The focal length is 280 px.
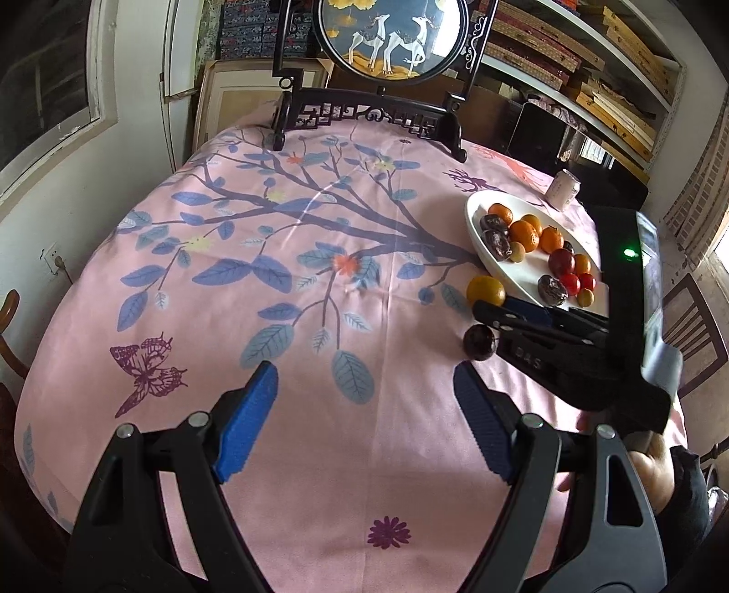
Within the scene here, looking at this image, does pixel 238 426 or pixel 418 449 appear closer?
pixel 238 426

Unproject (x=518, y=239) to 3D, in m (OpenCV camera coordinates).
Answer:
(0.195, -0.063, 0.313)

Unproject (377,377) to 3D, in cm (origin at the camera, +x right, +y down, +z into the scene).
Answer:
(0.9, 6.3, 19.3)

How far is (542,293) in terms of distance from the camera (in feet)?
0.89

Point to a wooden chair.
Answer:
(692, 329)

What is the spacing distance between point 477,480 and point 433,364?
0.10 metres

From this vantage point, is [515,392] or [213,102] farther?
[213,102]

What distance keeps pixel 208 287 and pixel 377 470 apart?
191mm

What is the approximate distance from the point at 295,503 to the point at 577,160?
9.914 feet

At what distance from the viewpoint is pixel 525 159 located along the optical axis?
3.388 ft

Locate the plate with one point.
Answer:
(474, 227)

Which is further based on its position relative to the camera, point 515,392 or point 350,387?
point 515,392

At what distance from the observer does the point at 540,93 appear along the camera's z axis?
913 mm

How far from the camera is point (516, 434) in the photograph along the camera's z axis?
0.07 m

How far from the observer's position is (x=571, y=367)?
109 millimetres

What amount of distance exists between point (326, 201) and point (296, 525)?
318 millimetres

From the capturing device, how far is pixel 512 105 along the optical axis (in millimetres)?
924

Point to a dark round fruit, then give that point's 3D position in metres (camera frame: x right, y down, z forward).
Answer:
(479, 342), at (0.093, 0.044, 0.213)

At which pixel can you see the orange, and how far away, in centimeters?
(485,289), 22.8 centimeters

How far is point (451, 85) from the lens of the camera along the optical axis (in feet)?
3.05

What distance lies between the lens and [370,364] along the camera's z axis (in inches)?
7.81
